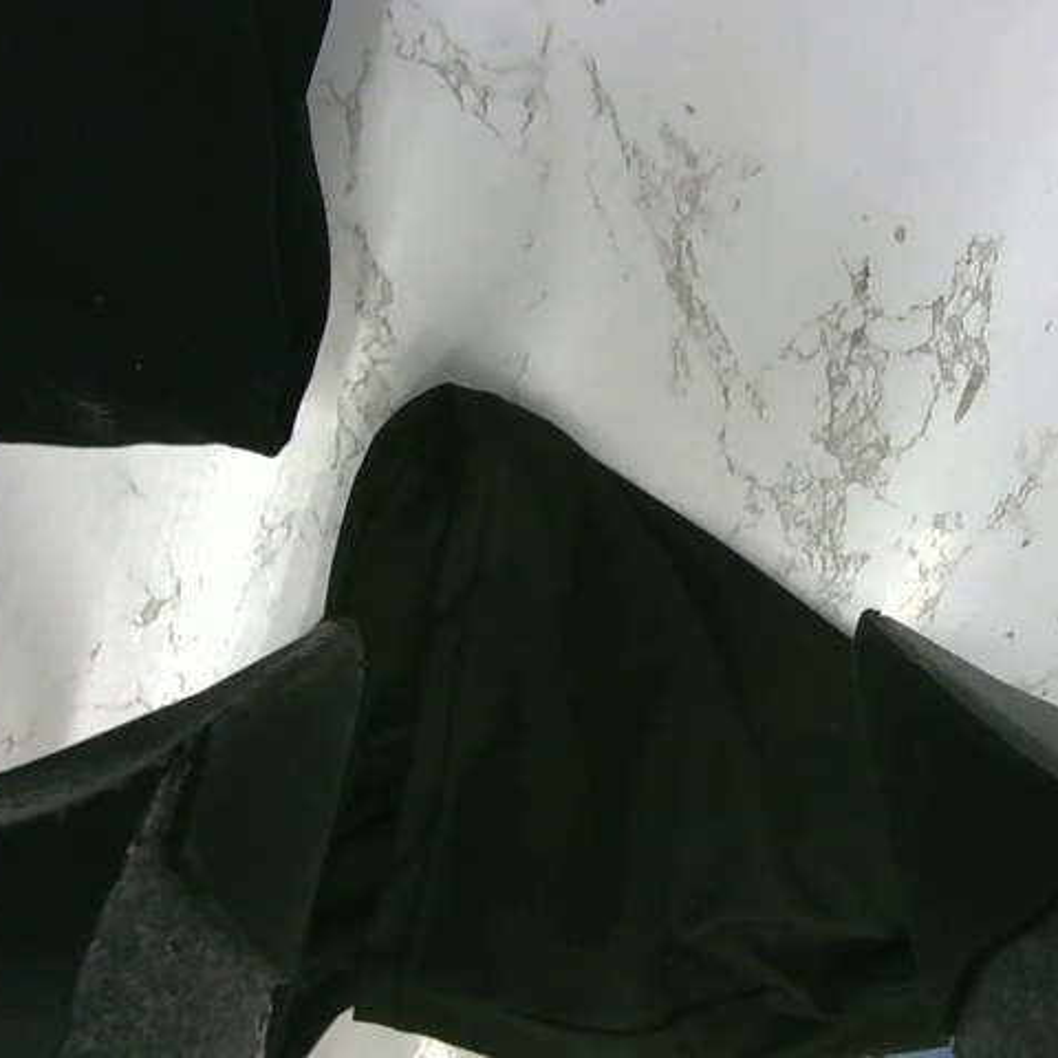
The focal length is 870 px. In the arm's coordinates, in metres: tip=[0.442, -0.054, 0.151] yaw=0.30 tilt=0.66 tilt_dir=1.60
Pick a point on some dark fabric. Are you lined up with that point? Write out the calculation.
Dark fabric: at (113, 230)
Spot straight below the gripper: (526, 494)
Gap right in the picture ≈ -0.090 m
Gap up in the picture ≈ 0.073 m
Picture right, in the arm's axes = (cos(yaw), sin(yaw)) = (cos(0.30), sin(0.30)) = (0.955, 0.296)
Picture up, in the arm's axes = (-sin(yaw), cos(yaw)) = (-0.296, 0.955)
Move = gap right * picture right + gap up * picture up = -0.090 * (0.955, 0.296) + 0.073 * (-0.296, 0.955) = (-0.108, 0.043) m
Goal = tip + move = (0.442, -0.054) + (-0.108, 0.043) = (0.334, -0.011) m
Length of the move = sqrt((-0.108)^2 + 0.043^2) = 0.116 m
Lined up (within 0.02 m)? 0.116 >= 0.02, so no
